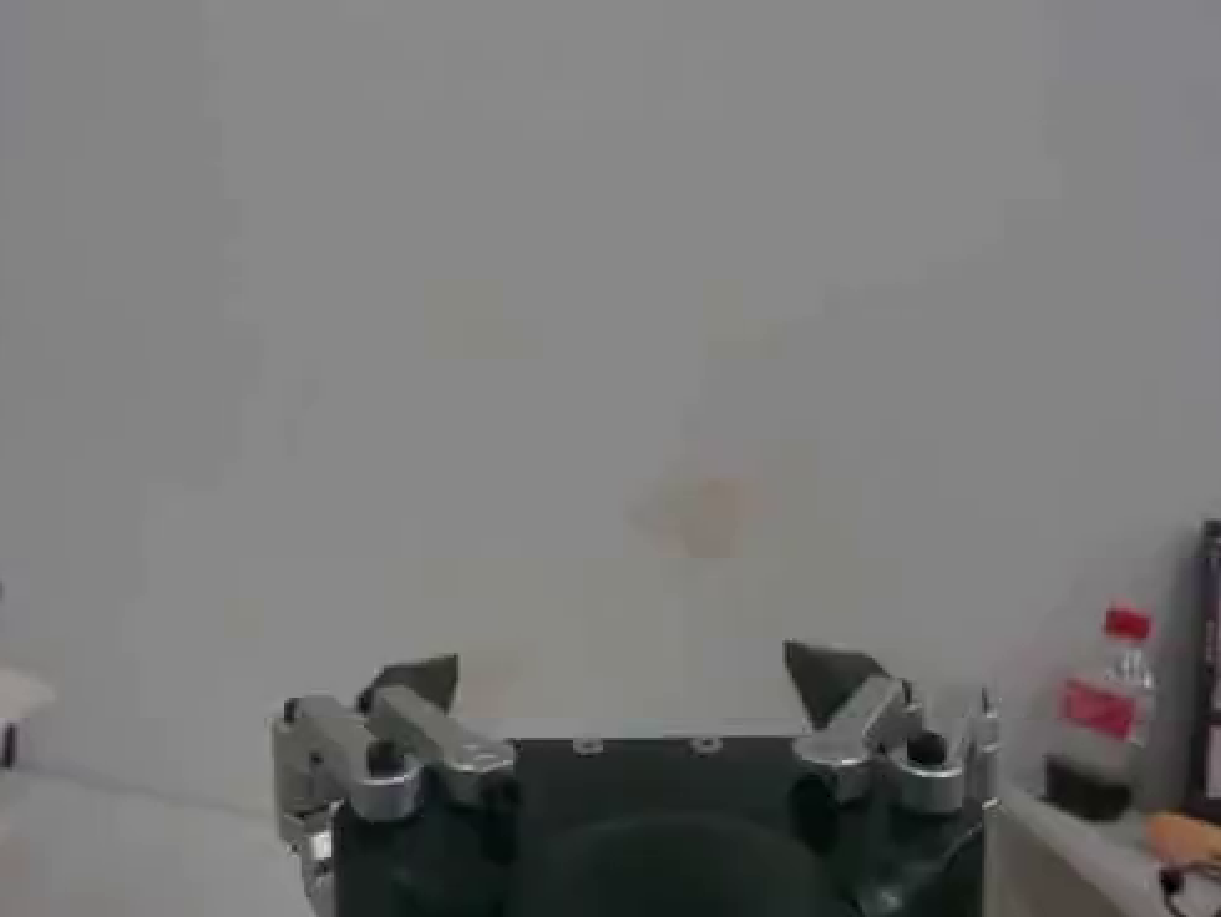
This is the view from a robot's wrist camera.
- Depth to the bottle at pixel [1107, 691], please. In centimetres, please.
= 62.4
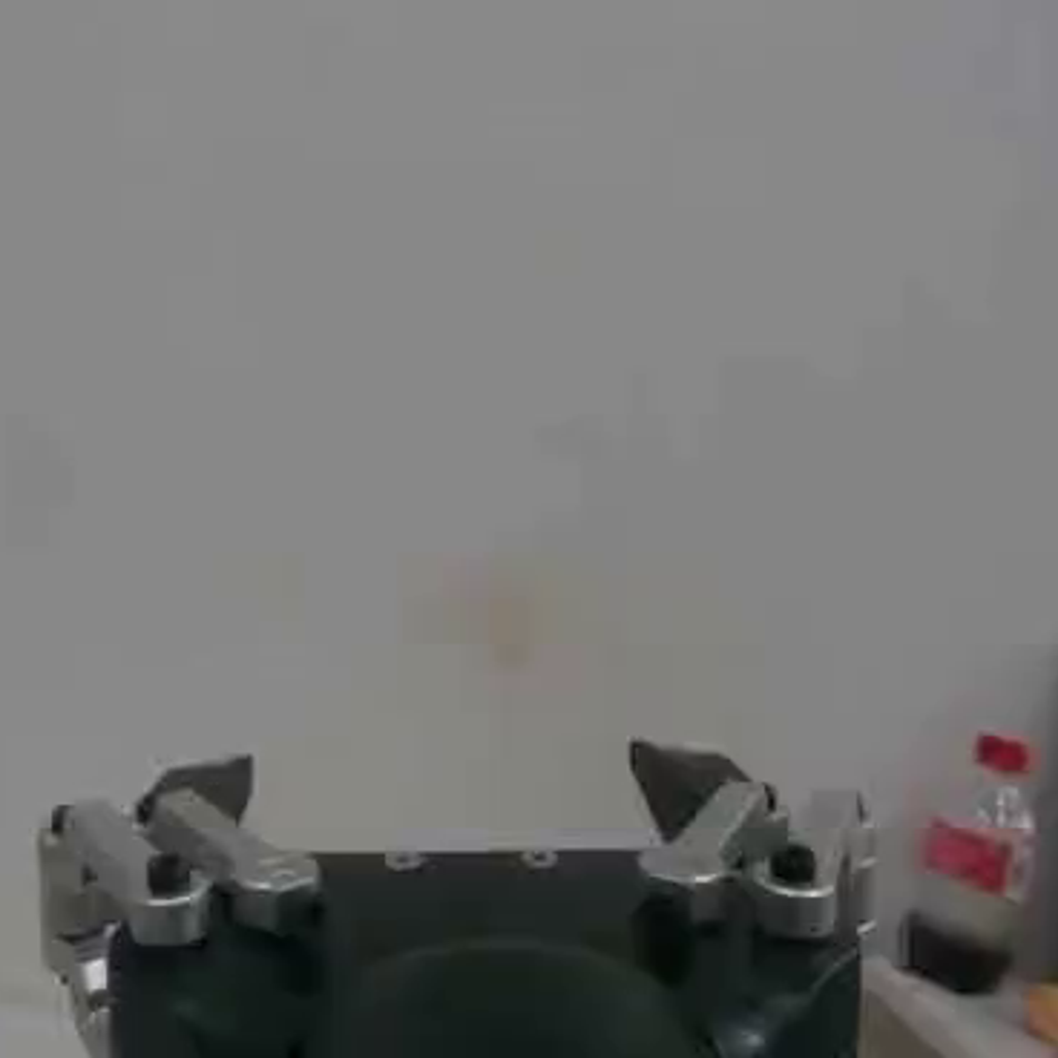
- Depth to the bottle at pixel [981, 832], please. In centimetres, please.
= 59.6
